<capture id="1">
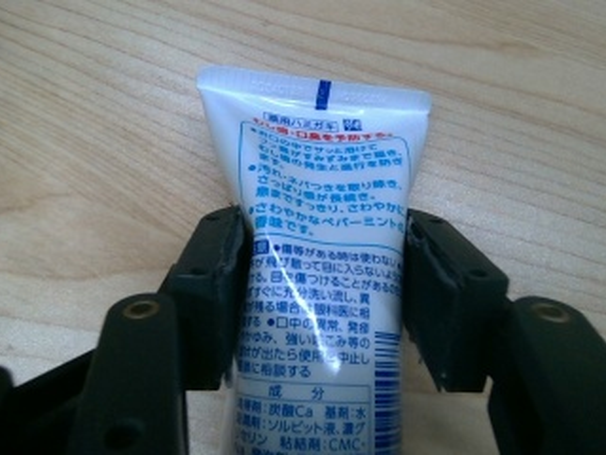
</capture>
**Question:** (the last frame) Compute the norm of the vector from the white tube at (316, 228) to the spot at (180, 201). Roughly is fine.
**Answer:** roughly 51 millimeters

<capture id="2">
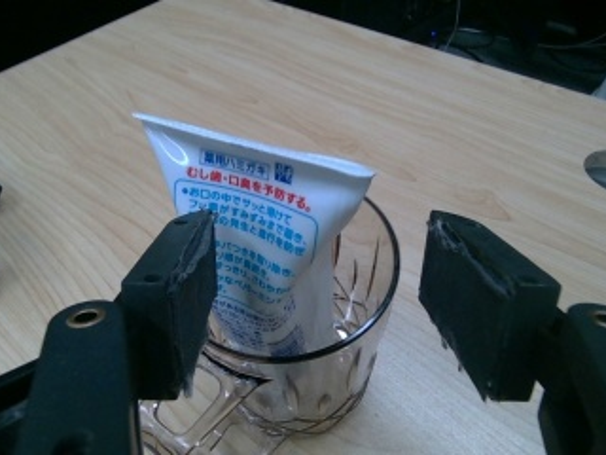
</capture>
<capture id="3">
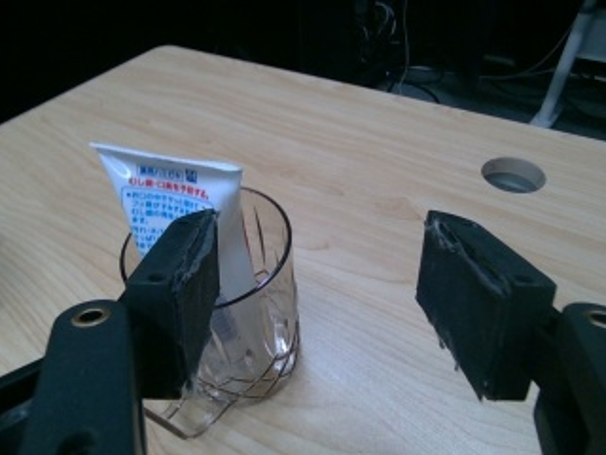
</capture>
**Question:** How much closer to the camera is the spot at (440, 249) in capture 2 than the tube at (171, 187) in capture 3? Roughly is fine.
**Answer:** 57 millimeters

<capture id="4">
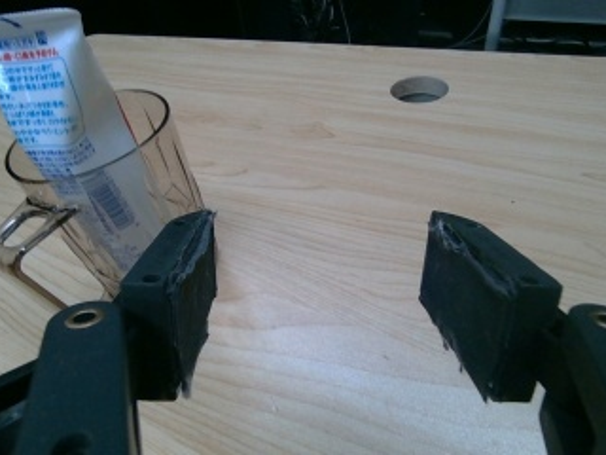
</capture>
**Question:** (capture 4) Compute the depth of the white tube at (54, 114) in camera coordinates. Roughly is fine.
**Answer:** roughly 157 millimeters

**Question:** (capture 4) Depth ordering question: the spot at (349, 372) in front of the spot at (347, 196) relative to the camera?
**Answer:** yes

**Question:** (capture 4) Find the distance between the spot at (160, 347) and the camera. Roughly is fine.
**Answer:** roughly 70 millimeters

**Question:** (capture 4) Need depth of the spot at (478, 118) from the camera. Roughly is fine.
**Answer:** roughly 326 millimeters

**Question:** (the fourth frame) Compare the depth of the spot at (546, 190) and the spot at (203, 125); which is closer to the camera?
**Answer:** the spot at (546, 190)

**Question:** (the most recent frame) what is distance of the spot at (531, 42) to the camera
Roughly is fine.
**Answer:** roughly 1794 millimeters

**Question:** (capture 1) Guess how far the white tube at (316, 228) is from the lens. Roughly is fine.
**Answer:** roughly 80 millimeters

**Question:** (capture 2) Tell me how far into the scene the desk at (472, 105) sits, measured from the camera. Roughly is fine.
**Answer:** roughly 354 millimeters

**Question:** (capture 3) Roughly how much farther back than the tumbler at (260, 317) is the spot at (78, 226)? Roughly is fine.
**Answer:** roughly 173 millimeters

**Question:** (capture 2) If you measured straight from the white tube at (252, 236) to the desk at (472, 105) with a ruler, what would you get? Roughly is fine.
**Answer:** roughly 315 millimeters

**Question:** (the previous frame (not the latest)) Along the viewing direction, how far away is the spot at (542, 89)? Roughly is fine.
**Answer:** roughly 1725 millimeters

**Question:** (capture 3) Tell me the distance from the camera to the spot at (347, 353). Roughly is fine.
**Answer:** roughly 248 millimeters

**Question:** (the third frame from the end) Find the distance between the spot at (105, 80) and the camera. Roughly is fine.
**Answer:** roughly 410 millimeters

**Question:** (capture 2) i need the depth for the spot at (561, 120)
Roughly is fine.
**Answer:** roughly 337 millimeters

